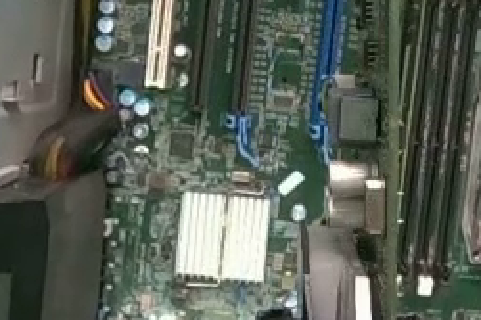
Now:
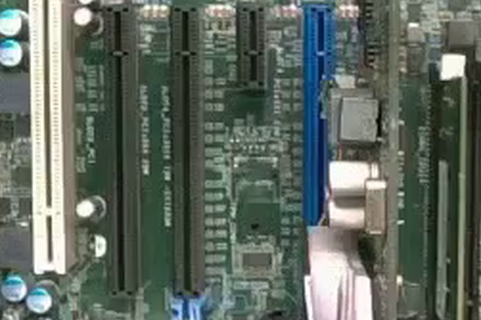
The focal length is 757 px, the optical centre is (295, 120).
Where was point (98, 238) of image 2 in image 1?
[183, 75]
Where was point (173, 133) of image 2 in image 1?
[239, 12]
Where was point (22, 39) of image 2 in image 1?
out of view
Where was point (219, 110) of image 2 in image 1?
[270, 0]
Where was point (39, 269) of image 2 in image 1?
[147, 84]
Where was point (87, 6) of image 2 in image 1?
out of view
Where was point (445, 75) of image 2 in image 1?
out of view
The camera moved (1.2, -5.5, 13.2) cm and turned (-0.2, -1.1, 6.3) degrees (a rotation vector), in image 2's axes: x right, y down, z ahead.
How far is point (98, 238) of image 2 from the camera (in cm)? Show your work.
In image 1: (183, 75)
Lens distortion: small
Corrected for the turn = (183, 75) rotated by (0.2, 1.1, -6.3) degrees = (193, 84)
Parallax in y = 84 − 238 = -154 px
Pixels from centre = 84 − 120 = -36 px
Depth = (focal length × move down − pixels from centre × move ahead) ÷ parallax = (757 × (-5.5) − (-36) × 13.2) ÷ (-154) = (-4163.5 − (-475.2)) ÷ (-154) = -3688.3 ÷ (-154) = 24.0 cm
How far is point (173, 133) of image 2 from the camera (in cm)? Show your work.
In image 1: (239, 12)
Lens distortion: small
Corrected for the turn = (239, 12) rotated by (0.2, 1.1, -6.3) degrees = (242, 15)
Parallax in y = 15 − 133 = -118 px
Pixels from centre = 15 − 120 = -105 px
Depth = (focal length × move down − pixels from centre × move ahead) ÷ parallax = (757 × (-5.5) − (-105) × 13.2) ÷ (-118) = (-4163.5 − (-1386)) ÷ (-118) = -2777.5 ÷ (-118) = 23.5 cm
